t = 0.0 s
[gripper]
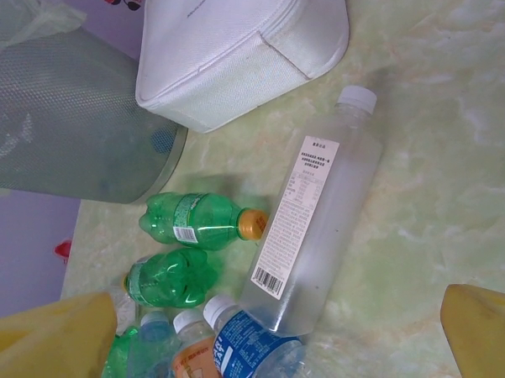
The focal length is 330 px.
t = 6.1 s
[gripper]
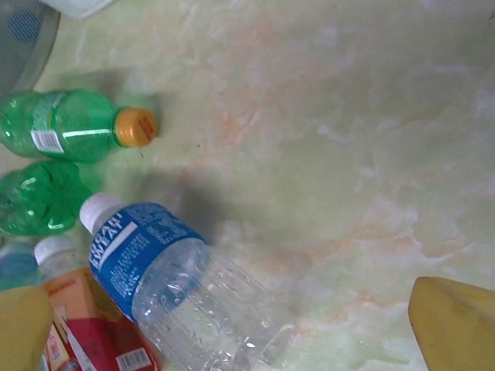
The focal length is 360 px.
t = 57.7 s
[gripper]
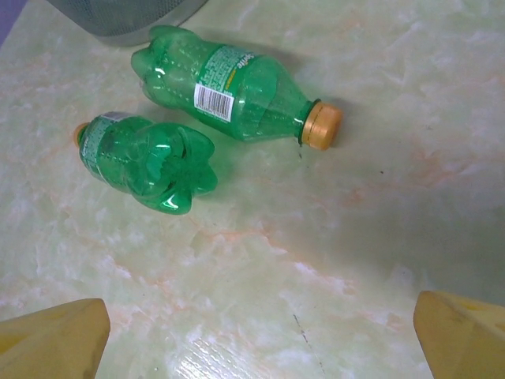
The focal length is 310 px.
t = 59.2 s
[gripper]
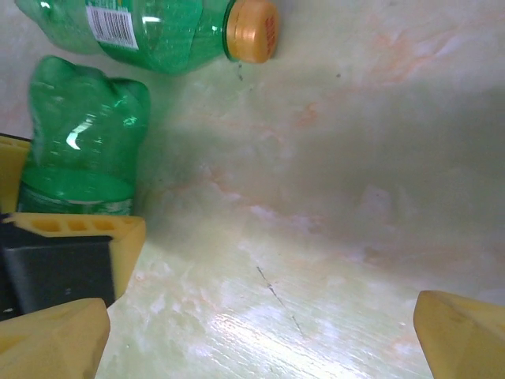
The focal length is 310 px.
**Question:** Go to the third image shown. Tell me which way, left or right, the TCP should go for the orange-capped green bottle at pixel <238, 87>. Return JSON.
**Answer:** {"value": "left"}

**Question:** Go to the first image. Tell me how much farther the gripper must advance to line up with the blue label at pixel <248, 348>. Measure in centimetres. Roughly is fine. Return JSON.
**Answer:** {"value_cm": 10}

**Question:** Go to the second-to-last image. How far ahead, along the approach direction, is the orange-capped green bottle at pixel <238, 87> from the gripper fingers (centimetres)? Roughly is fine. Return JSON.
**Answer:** {"value_cm": 13}

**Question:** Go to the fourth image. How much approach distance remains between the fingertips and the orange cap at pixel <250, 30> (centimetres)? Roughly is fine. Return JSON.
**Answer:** {"value_cm": 9}

